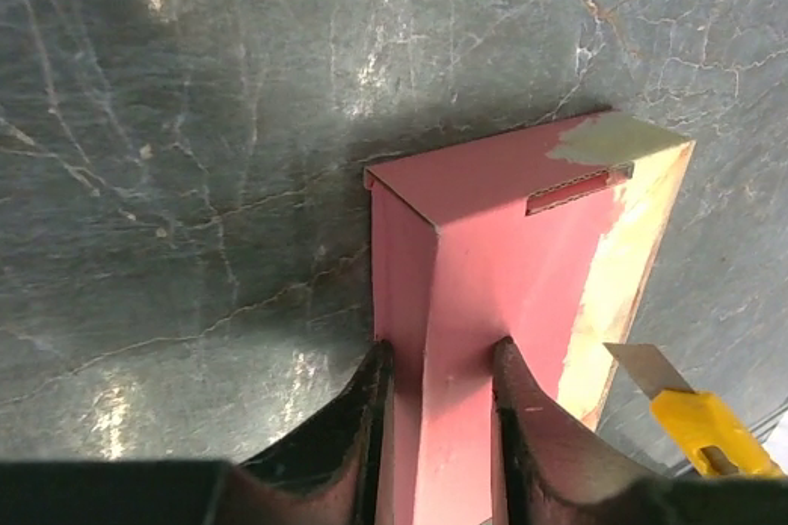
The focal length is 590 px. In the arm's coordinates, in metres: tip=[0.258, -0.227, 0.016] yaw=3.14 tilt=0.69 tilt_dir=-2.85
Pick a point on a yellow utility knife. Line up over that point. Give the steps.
Yellow utility knife: pixel (713, 439)
Spot straight below the gripper: (443, 360)
Gap right in the picture ≈ 0.052 m
Gap up in the picture ≈ -0.022 m
Picture right, in the arm's axes = (cos(yaw), sin(yaw)) = (cos(3.14), sin(3.14)) = (-1.000, 0.002)
Picture up, in the arm's axes = (-sin(yaw), cos(yaw)) = (-0.002, -1.000)
Move = gap right × picture right + gap up × picture up = 0.052 × (-1.000, 0.002) + (-0.022) × (-0.002, -1.000) = (-0.052, 0.022) m
Target = tip + move = (0.258, -0.227) + (-0.052, 0.022) = (0.206, -0.205) m
Length of the move = √((-0.052)² + 0.022²) = 0.056 m
Lined up already (within 0.02 m)? 0.056 ≥ 0.02, so no
